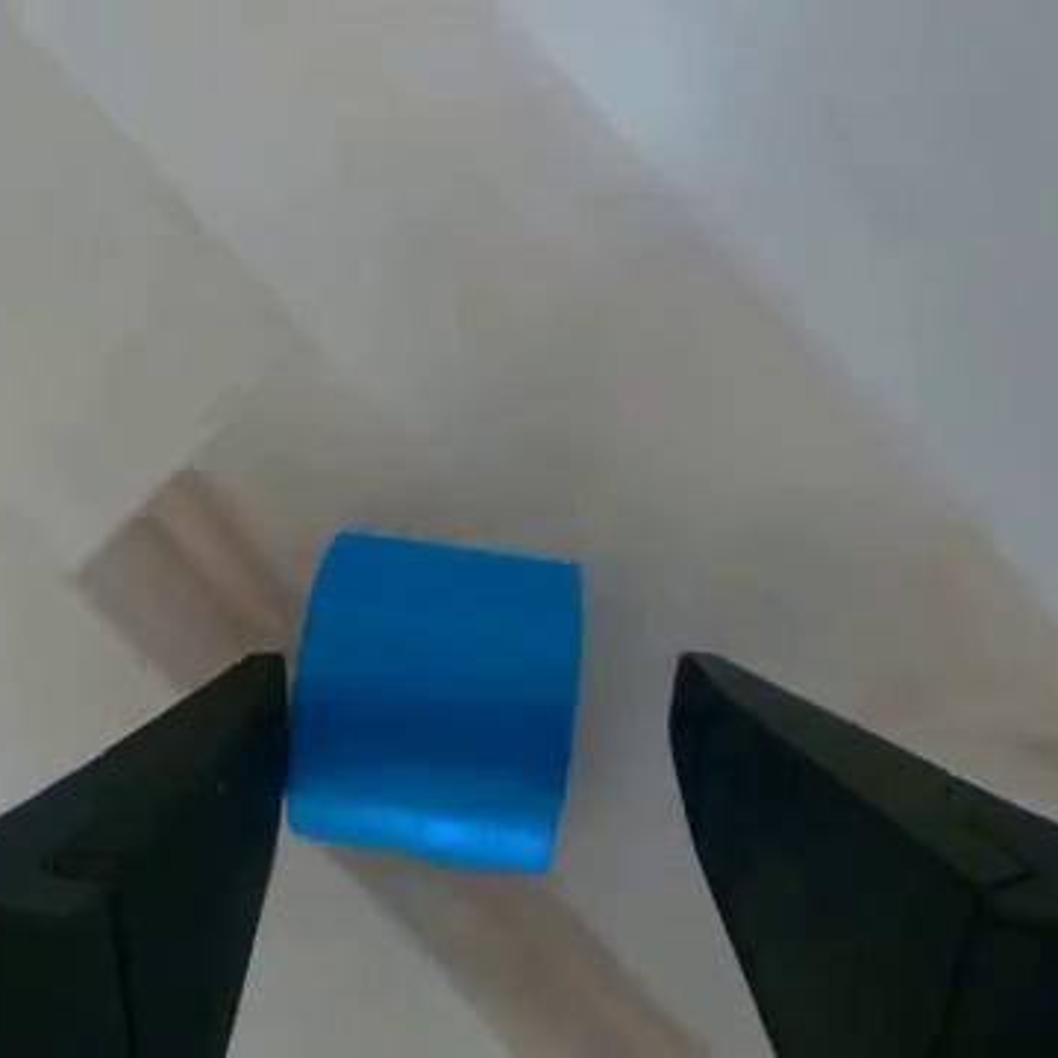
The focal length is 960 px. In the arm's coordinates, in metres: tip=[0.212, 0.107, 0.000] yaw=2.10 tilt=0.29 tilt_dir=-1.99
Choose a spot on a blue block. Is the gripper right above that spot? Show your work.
Blue block: pixel (436, 700)
Going straight down, the gripper lands at: (484, 698)
Gap right in the image ≈ -0.004 m
Gap up in the image ≈ 0.003 m
Image right, in the arm's axes = (cos(yaw), sin(yaw)) = (cos(2.10), sin(2.10)) = (-0.505, 0.863)
Image up, in the arm's axes = (-sin(yaw), cos(yaw)) = (-0.863, -0.505)
Move = gap right × image right + gap up × image up = -0.004 × (-0.505, 0.863) + 0.003 × (-0.863, -0.505) = (-0.001, -0.005) m
Goal = tip + move = (0.212, 0.107) + (-0.001, -0.005) = (0.211, 0.102) m
Distance to move = √((-0.001)² + (-0.005)²) = 0.005 m
Lined up (within 0.02 m)? 0.005 < 0.02, so yes
